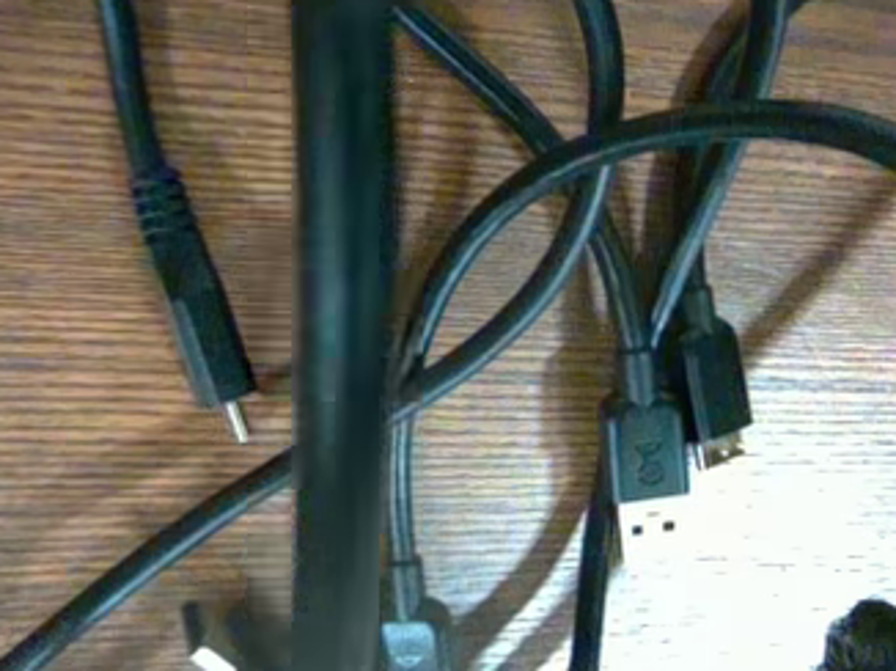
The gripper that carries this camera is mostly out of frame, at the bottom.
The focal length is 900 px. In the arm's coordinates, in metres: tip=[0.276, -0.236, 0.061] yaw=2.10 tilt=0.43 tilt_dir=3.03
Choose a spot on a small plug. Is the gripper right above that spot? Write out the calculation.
Small plug: pixel (199, 312)
Spot straight below the gripper: (319, 464)
Error right in the image ≈ -0.021 m
Error up in the image ≈ 0.028 m
Image right, in the arm's axes = (cos(yaw), sin(yaw)) = (cos(2.10), sin(2.10)) = (-0.505, 0.863)
Image up, in the arm's axes = (-sin(yaw), cos(yaw)) = (-0.863, -0.505)
Move = error right * image right + error up * image up = -0.021 * (-0.505, 0.863) + 0.028 * (-0.863, -0.505) = (-0.014, -0.032) m
New position = tip + move = (0.276, -0.236) + (-0.014, -0.032) = (0.262, -0.268) m
Length of the move = sqrt((-0.014)^2 + (-0.032)^2) = 0.035 m
Lined up (within 0.02 m)? 0.035 >= 0.02, so no
